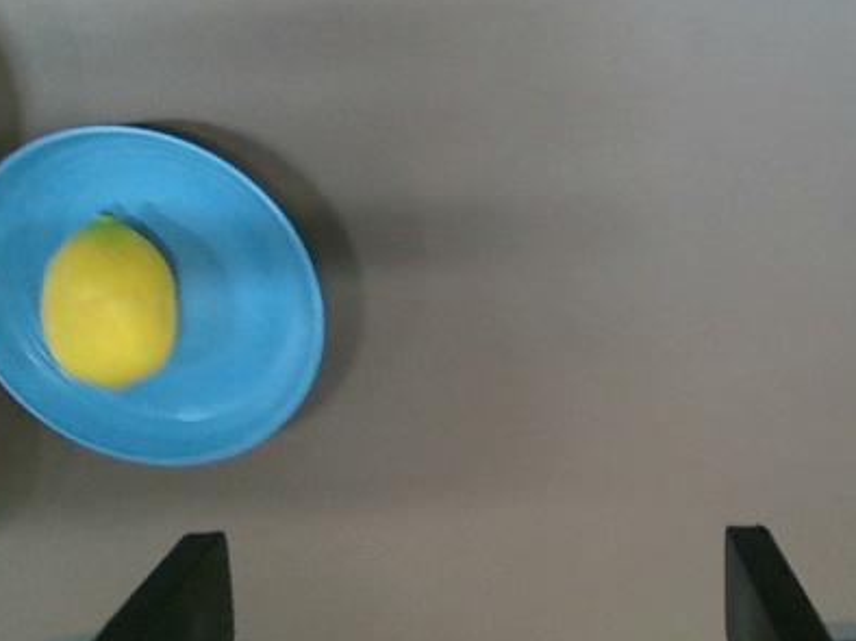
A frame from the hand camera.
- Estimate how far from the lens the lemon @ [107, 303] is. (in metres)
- 0.411 m.
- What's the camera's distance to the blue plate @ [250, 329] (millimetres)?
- 470 mm.
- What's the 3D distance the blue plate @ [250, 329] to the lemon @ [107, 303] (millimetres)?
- 80 mm.
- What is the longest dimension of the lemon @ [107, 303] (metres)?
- 0.088 m.
